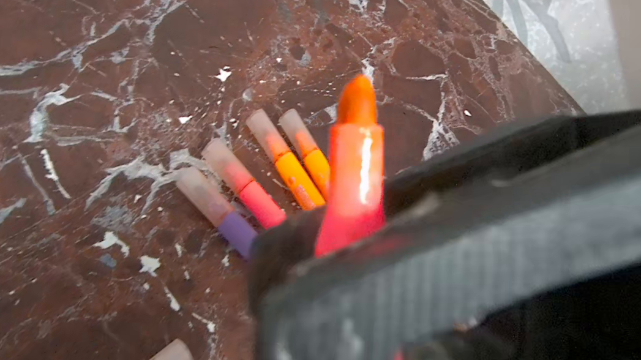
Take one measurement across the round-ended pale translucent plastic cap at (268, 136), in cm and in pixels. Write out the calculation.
Real span ≈ 3.5 cm
Opposite edges: (253, 114), (281, 155)
Apparent span = sqrt((281 - 253)^2 + (155 - 114)^2) = 50 px
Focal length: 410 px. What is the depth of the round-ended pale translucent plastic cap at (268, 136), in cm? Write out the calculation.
Depth = focal length * real span / apparent span = 410 * 3.5 / 50 = 28.7 cm
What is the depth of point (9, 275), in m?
0.20
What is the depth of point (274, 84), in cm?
33.0
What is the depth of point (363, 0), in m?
0.44
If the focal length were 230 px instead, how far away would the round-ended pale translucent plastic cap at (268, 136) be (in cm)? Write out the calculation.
Depth = focal length * real span / apparent span = 230 * 3.5 / 50 = 16.1 cm
